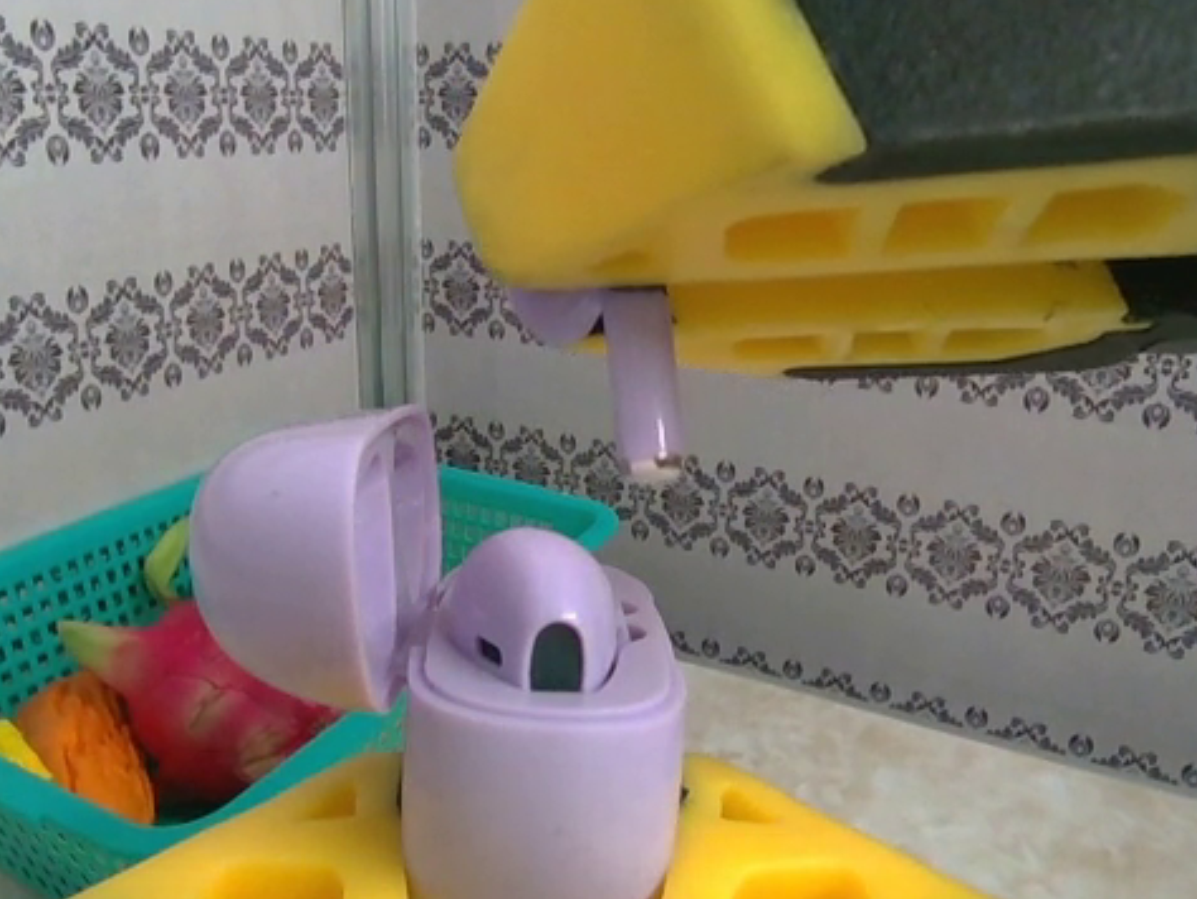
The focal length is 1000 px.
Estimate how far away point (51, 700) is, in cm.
46.3
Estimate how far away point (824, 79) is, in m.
0.07
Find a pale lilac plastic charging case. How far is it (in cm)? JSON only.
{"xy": [539, 796], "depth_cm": 6.4}
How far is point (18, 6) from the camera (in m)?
0.48
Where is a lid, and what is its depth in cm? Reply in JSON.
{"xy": [316, 526], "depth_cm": 6.7}
